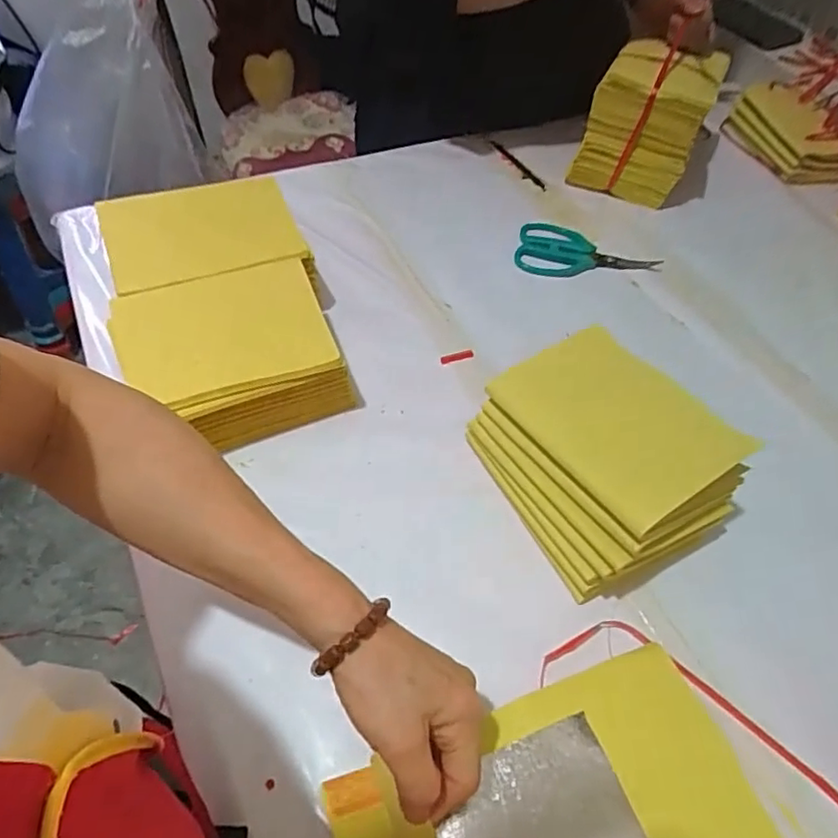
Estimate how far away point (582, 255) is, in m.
0.662
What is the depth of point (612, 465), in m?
0.392
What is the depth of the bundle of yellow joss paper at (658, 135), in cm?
73.8
